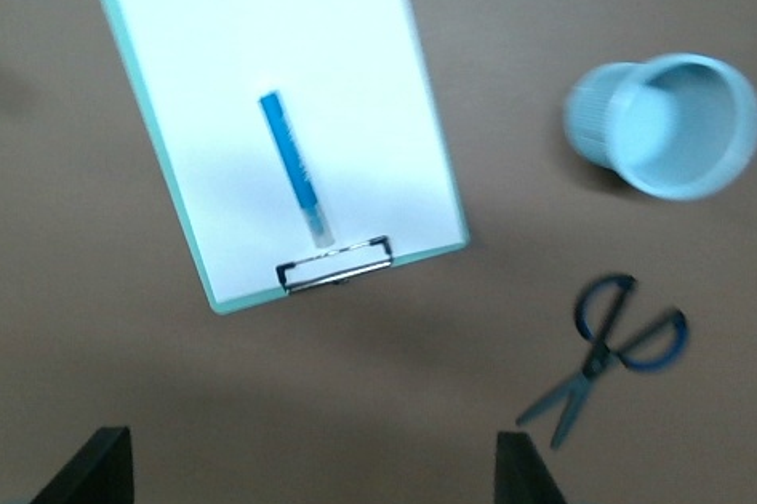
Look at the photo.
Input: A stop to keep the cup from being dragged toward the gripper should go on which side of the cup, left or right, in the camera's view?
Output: Left
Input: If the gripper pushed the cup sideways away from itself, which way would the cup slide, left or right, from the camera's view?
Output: Right
